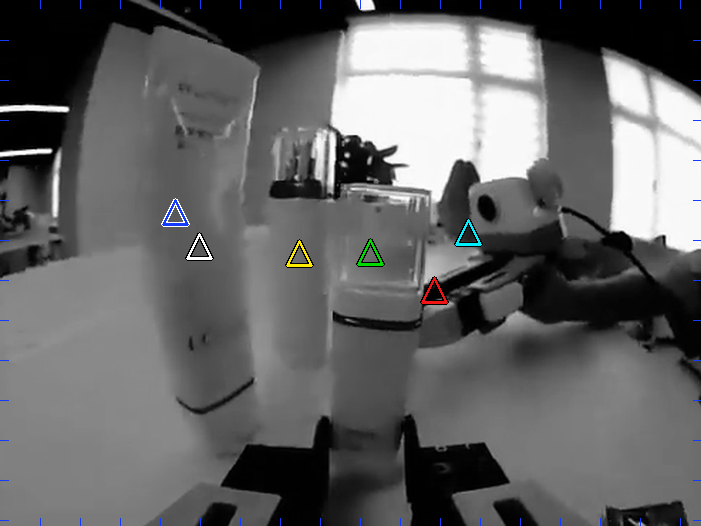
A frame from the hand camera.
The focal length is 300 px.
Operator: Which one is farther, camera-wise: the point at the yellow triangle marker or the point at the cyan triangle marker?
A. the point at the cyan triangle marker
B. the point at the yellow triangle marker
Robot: A. the point at the cyan triangle marker
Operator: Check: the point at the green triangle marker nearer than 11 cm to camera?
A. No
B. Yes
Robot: B. Yes
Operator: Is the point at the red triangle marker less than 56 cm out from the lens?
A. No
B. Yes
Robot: B. Yes
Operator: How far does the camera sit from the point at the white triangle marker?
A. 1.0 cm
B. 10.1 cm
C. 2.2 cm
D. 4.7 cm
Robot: B. 10.1 cm
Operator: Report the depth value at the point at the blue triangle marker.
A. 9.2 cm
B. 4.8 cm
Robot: A. 9.2 cm
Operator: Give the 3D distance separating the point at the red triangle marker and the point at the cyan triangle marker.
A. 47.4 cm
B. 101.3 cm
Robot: B. 101.3 cm
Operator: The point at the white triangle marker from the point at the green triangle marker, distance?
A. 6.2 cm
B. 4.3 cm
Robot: A. 6.2 cm
